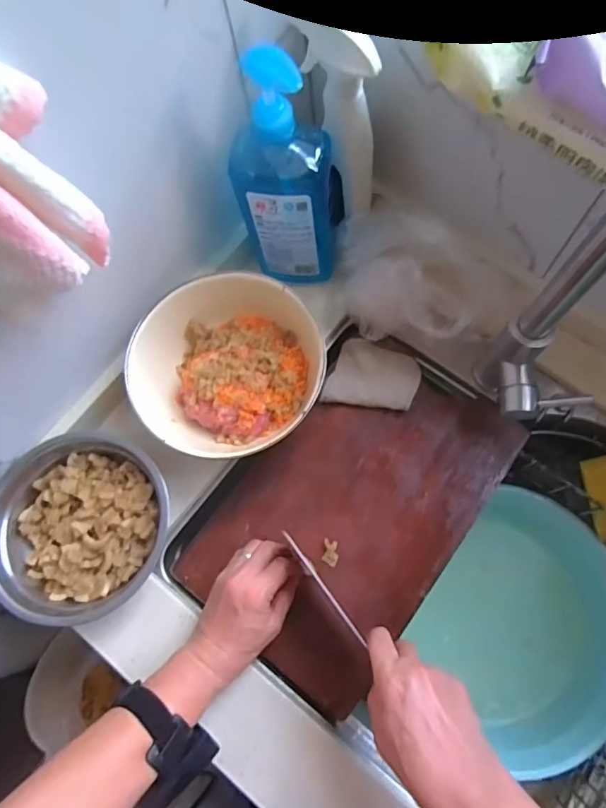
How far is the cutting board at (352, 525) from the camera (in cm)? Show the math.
Endpoints: (482, 398), (266, 665)
Physical span ≈ 38.8 cm
Span in pixels = sqrt((482 - 266)^2 + (665 - 398)^2) = 343 px
Focal length ≈ 480 px
Depth = focal length * physical span / span in pixels = 480 * 38.8 / 343 = 54.3 cm
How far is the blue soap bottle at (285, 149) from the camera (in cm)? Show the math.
Endpoints: (249, 48), (318, 282)
Physical span ≈ 24.5 cm
Span in pixels = sqrt((318 - 249)^2 + (282 - 48)^2) = 244 px
Depth = focal length * physical span / span in pixels = 480 * 24.5 / 244 = 48.2 cm
